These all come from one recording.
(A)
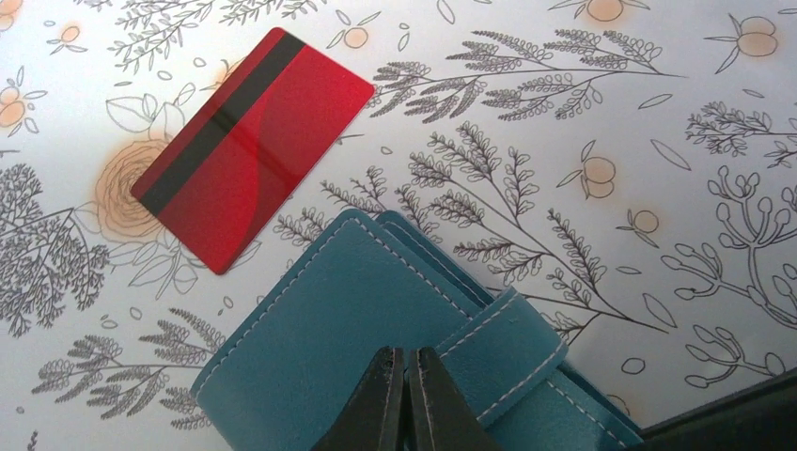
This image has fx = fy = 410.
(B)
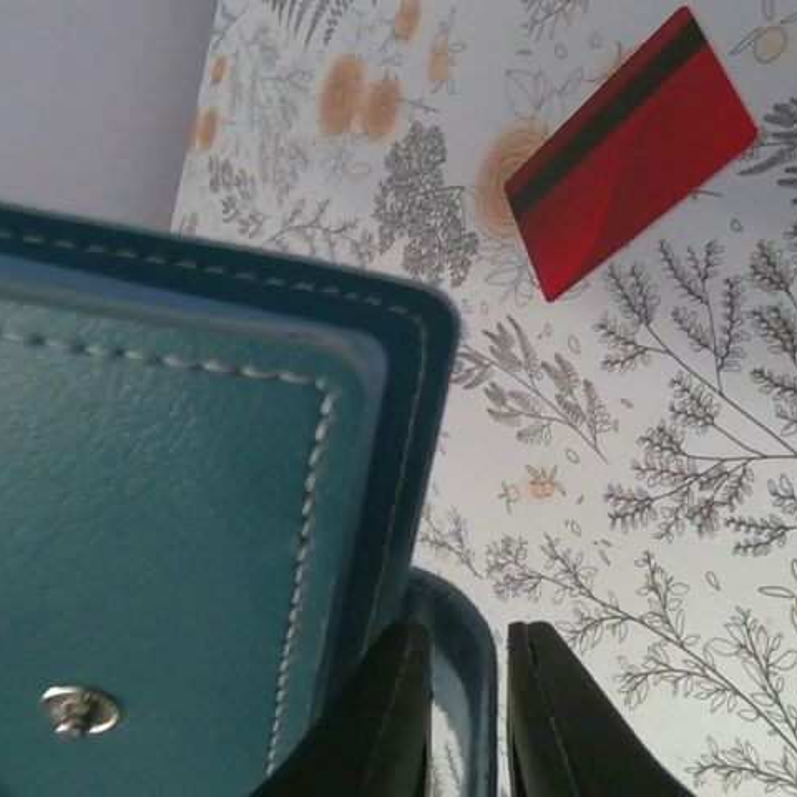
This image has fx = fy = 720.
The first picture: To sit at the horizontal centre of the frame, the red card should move right.
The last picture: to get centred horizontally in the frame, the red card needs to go left.
